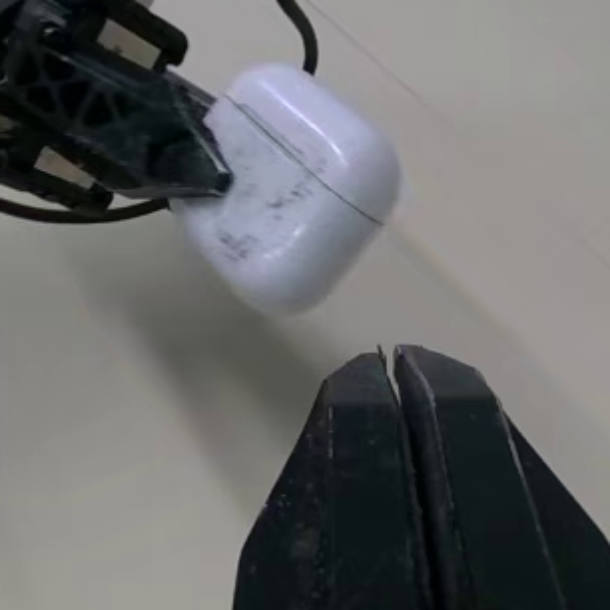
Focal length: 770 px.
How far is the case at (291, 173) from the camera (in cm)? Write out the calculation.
Physical span ≈ 4.3 cm
Opposite edges: (213, 266), (347, 108)
Apparent span = √((347 - 213)² + (266 - 108)²) = 207 px
Depth = focal length · physical span / apparent span = 770 · 4.3 / 207 = 16.0 cm
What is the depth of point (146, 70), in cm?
19.8
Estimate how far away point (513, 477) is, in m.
0.067
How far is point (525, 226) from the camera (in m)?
0.369
